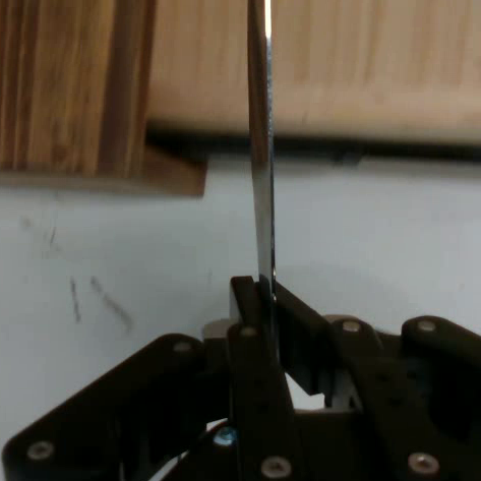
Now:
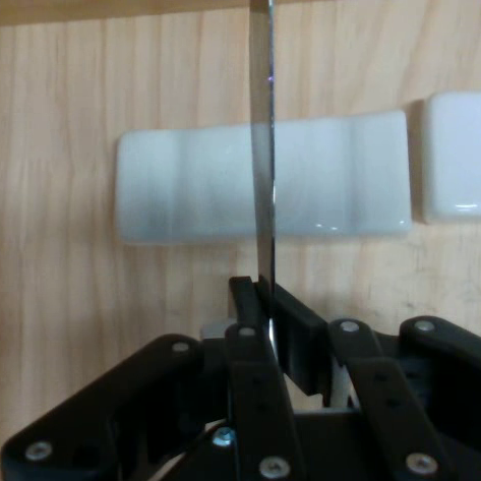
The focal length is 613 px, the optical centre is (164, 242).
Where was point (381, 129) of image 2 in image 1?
out of view
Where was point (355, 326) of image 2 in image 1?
on the gripper
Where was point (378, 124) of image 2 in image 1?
out of view
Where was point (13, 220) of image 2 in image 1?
out of view
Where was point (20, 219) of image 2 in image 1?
out of view
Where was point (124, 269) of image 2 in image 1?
out of view
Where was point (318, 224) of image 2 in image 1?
out of view
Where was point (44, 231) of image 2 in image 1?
out of view
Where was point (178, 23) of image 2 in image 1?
out of view
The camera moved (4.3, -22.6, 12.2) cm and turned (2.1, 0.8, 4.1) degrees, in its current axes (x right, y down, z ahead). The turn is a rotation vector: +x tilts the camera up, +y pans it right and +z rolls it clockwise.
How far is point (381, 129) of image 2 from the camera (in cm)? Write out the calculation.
Match in image 1: out of view, so can't triangulate
Estimated depth ≈ 20.6 cm
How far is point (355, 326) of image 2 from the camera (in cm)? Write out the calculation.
Match in image 1: it moves with the camera, so can't triangulate
Estimated depth ≈ 14.9 cm
